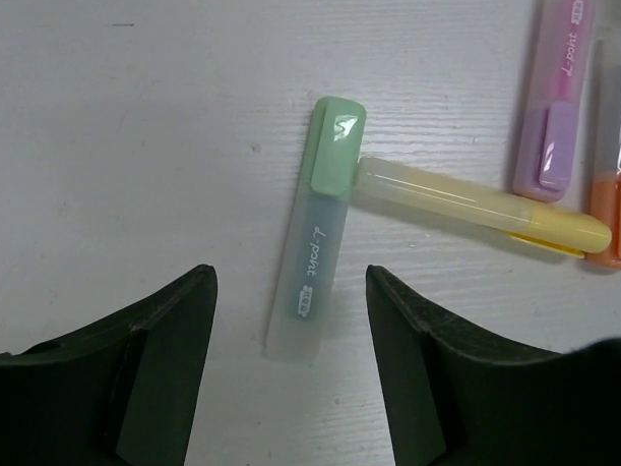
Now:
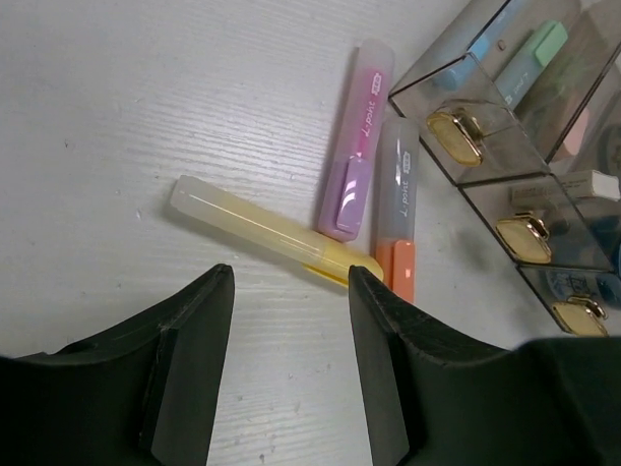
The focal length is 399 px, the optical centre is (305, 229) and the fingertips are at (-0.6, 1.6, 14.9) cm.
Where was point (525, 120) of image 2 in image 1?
out of view
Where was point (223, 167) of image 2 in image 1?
[399, 143]
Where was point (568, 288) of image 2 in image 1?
out of view
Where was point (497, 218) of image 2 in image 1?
out of view
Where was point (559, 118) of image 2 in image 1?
out of view
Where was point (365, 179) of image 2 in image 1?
[571, 123]
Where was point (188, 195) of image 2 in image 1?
[375, 176]
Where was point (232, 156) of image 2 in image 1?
[408, 129]
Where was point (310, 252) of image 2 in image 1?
[515, 218]
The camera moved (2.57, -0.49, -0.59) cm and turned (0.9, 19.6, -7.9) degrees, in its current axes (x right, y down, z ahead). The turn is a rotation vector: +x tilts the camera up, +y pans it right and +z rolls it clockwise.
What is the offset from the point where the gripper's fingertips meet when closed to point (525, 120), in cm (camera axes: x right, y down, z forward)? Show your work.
Same point in image 1: out of view, so can't triangulate
Depth by eye ≈ 26.9 cm
Right of the camera ≈ 15.0 cm
Down from the camera ≈ -7.4 cm
Offset = (right, down, depth) − fingertips = (15.0, -7.4, 26.9) − (-0.6, 1.6, 14.9) = (15.6, -9.0, 12.0) cm
Between the fingers? no
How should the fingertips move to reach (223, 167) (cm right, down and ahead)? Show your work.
Same point in image 1: (399, 143)
Lens distortion: small
Without the rotation = (399, 143) rotated by (-0.9, -19.6, 7.9) degrees = (271, 156)
Disparity in x = 271 − 223 = 48 px
Pixels from centre = 271 − 305 = -34 px
Depth = (focal length × move right − pixels from centre × move ahead) ÷ disparity = (399 × 2.57 − (-34) × (-0.59)) ÷ 48 = (1025.43 − 20.06) ÷ 48 = 1005.37 ÷ 48 = 20.9 cm
Right of the camera = (x − centre x) × depth ÷ focal length = (223 − 305) × 20.9 ÷ 399 = -4.3 cm
Down from the camera = (y − centre y) × depth ÷ focal length = (167 − 229) × 20.9 ÷ 399 = -3.2 cm
Offset = (right, down, depth) − fingertips = (-4.3, -3.2, 20.9) − (-0.6, 1.6, 14.9) = (-3.7, -4.8, 6.0) cm
Between the fingers? no
